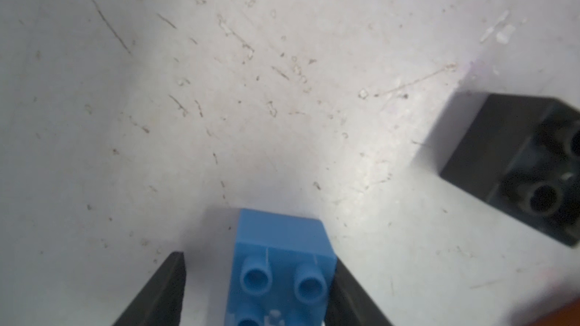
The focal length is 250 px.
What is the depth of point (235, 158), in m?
0.091
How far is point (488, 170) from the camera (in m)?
0.072
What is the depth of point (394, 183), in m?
0.090
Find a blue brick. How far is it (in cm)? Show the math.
Location: (283, 267)
Opposite edges: (230, 278), (328, 292)
Size in the image = sqrt((328 - 230)**2 + (292 - 278)**2) = 99 px
Actual size ~ 3.0 cm
Distance = focal length * actual size / size in the image = 250 * 3.0 / 99 = 7.6 cm
